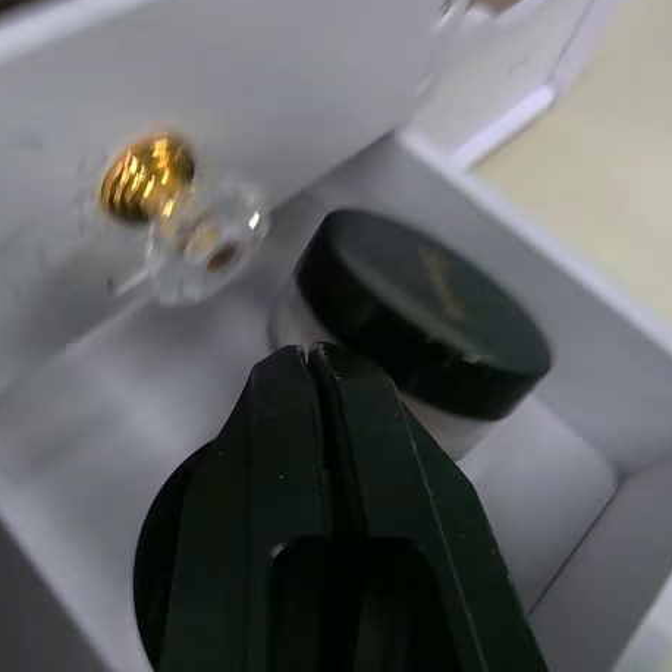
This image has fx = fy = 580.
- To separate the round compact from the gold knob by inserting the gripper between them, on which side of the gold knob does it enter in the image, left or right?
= right
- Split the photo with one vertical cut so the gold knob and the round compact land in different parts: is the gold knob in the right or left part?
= left
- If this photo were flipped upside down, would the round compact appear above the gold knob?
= yes
